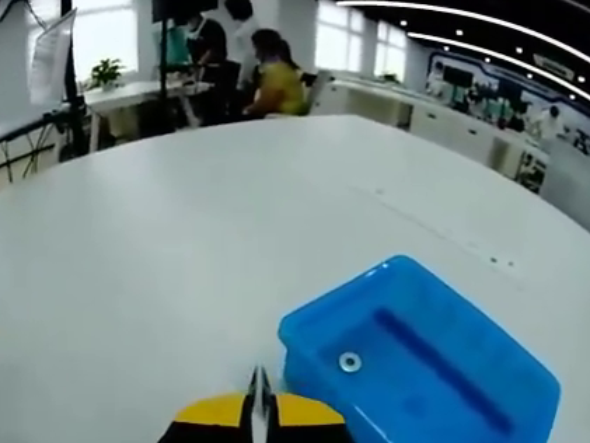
- range to pixel (501, 146) (m): 2.085
- distant one of pixel (381, 154), pixel (461, 342): pixel (381, 154)
- proximity winner pixel (112, 300) vs pixel (472, 405): pixel (472, 405)
- farther of pixel (307, 415) and pixel (440, 255): pixel (440, 255)
- Distance (pixel (440, 255), pixel (472, 405)) (m): 0.190
